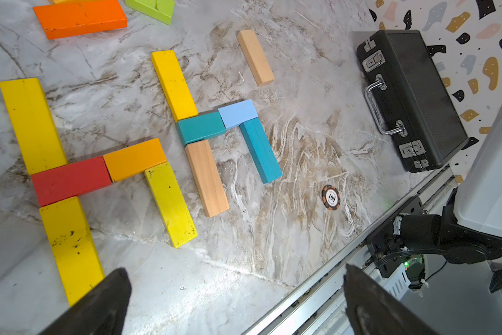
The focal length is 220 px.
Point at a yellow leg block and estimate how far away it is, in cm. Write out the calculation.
Position in the image: (43, 154)
Opposite edges: (18, 79), (48, 169)
Apparent size = sqrt((48 - 18)^2 + (169 - 79)^2) = 95 px
True size ≈ 9.0 cm
Distance = focal length * true size / apparent size = 220 * 9.0 / 95 = 20.8 cm
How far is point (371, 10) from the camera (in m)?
0.639
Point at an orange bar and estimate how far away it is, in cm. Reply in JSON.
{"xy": [73, 19], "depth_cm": 25.0}
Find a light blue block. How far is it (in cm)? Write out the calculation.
Position in the image: (266, 162)
Opposite edges: (248, 120), (273, 180)
Apparent size = sqrt((273 - 248)^2 + (180 - 120)^2) = 65 px
True size ≈ 9.0 cm
Distance = focal length * true size / apparent size = 220 * 9.0 / 65 = 30.5 cm
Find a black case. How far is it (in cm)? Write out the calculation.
Position in the image: (414, 101)
Opposite edges: (376, 32), (439, 167)
Apparent size = sqrt((439 - 376)^2 + (167 - 32)^2) = 149 px
True size ≈ 29.1 cm
Distance = focal length * true size / apparent size = 220 * 29.1 / 149 = 43.0 cm
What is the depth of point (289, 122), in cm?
37.2
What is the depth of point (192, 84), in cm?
31.0
